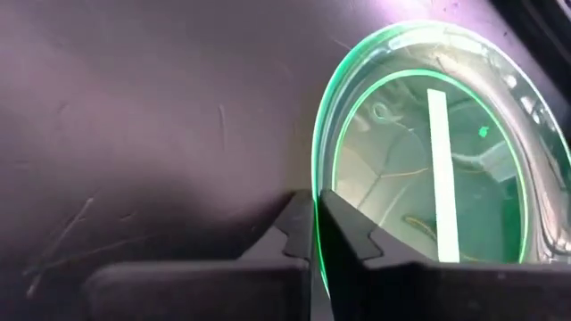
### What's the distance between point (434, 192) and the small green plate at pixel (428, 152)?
20 millimetres

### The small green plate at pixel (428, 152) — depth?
146 millimetres

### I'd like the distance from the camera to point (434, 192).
143 millimetres

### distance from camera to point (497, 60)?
171 millimetres

